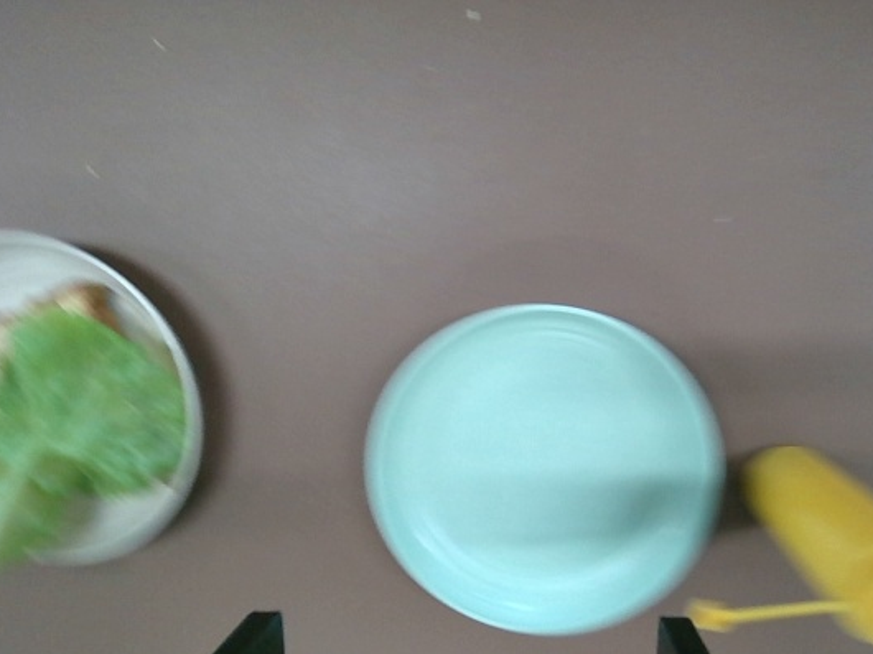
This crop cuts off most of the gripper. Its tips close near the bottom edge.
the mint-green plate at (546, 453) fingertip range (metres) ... 0.226
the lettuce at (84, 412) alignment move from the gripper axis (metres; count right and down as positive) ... -0.235, -0.029
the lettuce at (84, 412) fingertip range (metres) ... 0.312
